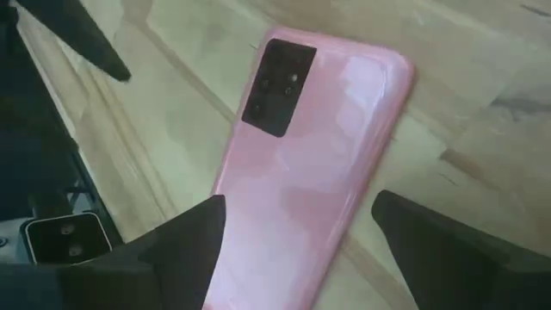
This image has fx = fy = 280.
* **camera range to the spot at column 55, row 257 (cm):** 17.4
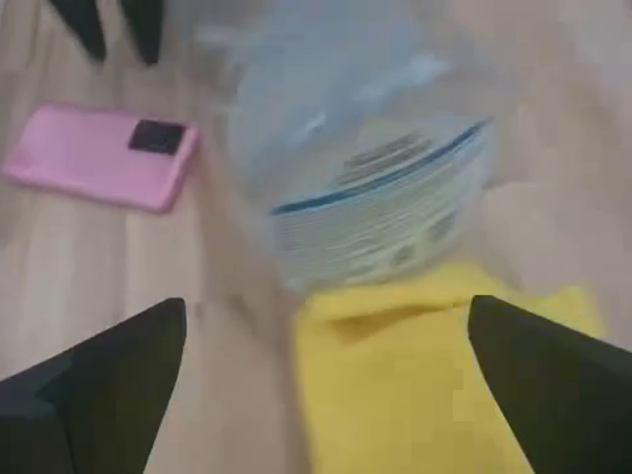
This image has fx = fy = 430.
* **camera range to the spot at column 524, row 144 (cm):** 25.4
